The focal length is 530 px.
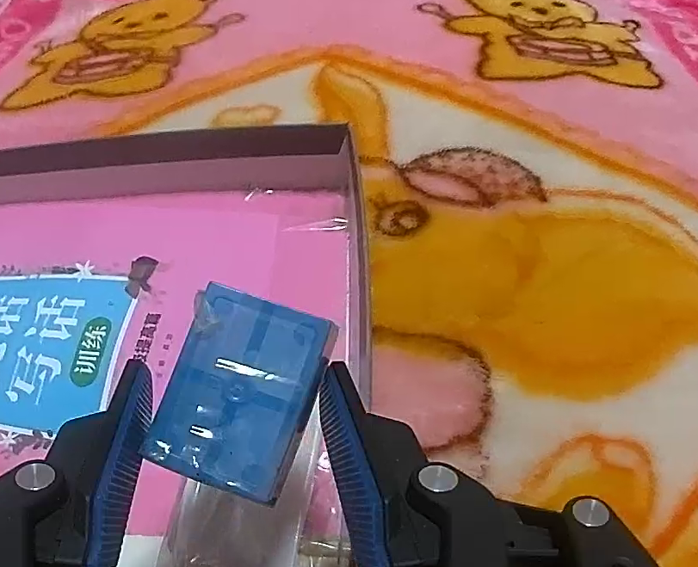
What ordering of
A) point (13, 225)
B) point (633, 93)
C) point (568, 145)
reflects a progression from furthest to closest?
point (633, 93) → point (568, 145) → point (13, 225)

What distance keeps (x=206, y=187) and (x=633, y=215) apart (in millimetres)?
233

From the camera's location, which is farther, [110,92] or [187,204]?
[110,92]

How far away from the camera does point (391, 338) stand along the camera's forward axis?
0.713ft

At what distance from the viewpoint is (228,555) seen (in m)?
0.145

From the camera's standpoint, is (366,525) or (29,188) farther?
(29,188)

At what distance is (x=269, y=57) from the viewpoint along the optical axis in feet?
1.192

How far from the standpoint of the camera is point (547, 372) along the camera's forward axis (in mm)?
203

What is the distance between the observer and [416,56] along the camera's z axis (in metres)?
0.362

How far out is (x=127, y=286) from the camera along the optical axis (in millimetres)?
227

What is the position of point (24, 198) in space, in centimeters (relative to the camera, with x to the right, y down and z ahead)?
(-19.0, -4.9, 26.7)

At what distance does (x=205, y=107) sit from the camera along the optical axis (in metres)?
0.324

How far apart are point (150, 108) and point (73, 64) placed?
13.4cm

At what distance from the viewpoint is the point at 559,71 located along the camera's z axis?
35.0 centimetres

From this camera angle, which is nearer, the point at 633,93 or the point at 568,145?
the point at 568,145

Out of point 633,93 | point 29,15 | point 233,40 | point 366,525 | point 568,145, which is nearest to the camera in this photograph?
point 366,525

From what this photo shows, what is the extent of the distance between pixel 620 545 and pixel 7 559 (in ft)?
0.285

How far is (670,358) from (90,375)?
9.80 inches

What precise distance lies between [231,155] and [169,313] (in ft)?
0.294

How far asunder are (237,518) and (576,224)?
0.209 meters

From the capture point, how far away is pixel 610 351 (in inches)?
8.16

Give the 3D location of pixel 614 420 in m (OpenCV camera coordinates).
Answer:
(0.108, 0.055, 0.188)

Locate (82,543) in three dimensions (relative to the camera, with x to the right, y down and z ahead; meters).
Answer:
(-0.035, 0.038, 0.061)
